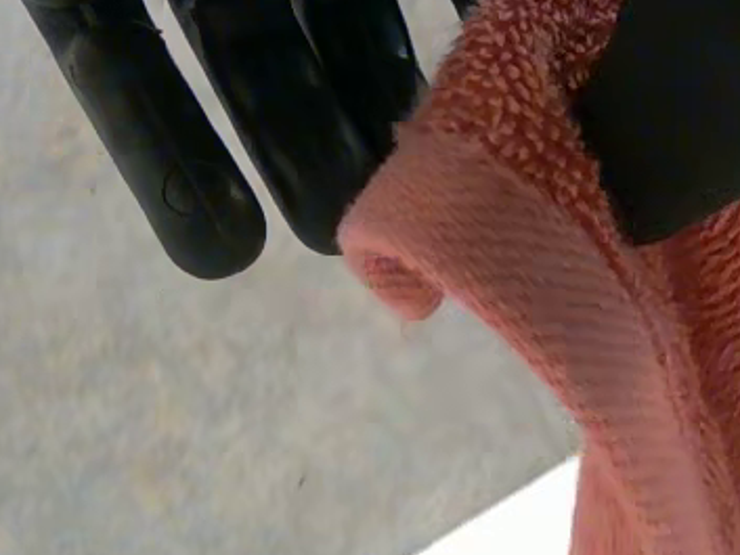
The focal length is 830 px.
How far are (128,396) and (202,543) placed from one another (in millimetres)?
127

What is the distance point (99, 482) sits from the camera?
0.63 m

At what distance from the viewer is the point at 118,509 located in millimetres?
634

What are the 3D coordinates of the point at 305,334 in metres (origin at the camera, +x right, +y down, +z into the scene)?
(-0.050, 0.045, 0.660)

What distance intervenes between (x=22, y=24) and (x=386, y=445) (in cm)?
42.7

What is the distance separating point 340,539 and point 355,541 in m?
0.01

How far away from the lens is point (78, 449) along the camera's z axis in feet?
2.06

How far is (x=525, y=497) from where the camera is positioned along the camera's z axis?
667mm

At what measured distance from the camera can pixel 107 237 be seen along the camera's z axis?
2.077 feet

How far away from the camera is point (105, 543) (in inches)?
24.89

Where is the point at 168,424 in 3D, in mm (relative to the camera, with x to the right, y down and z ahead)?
(-152, 111, 641)

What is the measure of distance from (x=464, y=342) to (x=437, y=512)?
5.61 inches

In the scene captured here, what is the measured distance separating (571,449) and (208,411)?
0.31m

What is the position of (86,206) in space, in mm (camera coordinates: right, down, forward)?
(-210, -54, 631)

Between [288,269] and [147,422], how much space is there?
15.7 cm

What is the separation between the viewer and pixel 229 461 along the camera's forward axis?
65.0cm

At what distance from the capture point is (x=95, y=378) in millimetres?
631

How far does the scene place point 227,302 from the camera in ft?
2.13
